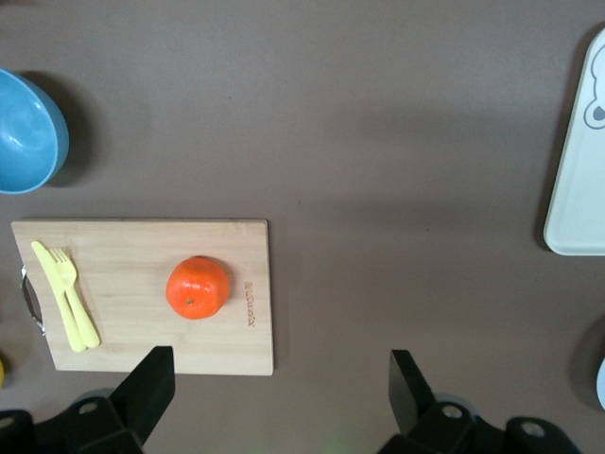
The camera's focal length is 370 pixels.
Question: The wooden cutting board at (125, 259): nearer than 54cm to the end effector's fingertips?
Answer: Yes

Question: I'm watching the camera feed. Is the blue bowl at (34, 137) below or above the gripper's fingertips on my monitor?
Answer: Above

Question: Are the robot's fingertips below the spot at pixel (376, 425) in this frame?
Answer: No

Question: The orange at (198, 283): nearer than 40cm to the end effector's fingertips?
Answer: Yes

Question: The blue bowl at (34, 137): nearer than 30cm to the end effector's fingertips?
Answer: No

